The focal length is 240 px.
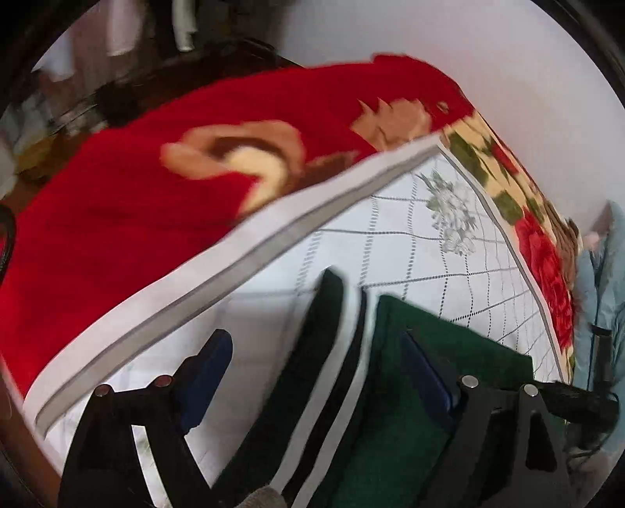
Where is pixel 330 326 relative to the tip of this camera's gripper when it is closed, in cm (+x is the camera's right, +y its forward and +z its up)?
(1.2, 6.1, -1.6)

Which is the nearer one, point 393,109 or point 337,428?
point 337,428

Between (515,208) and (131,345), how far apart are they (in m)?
0.743

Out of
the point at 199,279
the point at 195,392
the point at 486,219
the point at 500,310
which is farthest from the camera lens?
the point at 486,219

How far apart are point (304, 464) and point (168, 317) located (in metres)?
0.156

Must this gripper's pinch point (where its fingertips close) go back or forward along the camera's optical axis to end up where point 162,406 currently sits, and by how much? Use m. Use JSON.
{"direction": "back", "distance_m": 0.077}

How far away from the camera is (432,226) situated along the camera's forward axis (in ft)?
0.915

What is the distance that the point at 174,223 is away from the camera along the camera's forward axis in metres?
0.172

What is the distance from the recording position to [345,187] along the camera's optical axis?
0.789ft

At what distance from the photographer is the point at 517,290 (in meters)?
0.331

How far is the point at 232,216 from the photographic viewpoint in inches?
7.61

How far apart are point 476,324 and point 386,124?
1.045 feet

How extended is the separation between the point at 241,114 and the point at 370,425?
0.339m

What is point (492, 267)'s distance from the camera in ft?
1.022

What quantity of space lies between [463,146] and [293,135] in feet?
1.419

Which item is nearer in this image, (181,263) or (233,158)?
(181,263)

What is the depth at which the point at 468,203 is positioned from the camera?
343 millimetres

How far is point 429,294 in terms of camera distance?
240 millimetres

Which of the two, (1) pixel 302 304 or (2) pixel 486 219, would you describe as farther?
(2) pixel 486 219

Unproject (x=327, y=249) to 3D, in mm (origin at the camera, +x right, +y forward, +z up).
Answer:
(10, 211, 13)

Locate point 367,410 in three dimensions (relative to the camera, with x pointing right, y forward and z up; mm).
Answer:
(44, 176, -126)

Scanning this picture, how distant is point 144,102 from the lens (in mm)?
642

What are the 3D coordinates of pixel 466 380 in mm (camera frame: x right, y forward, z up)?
(53, 65, -41)

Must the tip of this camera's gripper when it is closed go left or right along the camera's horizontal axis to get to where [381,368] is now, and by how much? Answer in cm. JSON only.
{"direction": "right", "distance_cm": 5.8}

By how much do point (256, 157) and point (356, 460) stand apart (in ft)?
0.978

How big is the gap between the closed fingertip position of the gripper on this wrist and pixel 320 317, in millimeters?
61

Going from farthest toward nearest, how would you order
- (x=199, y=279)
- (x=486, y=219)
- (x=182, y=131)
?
1. (x=486, y=219)
2. (x=182, y=131)
3. (x=199, y=279)
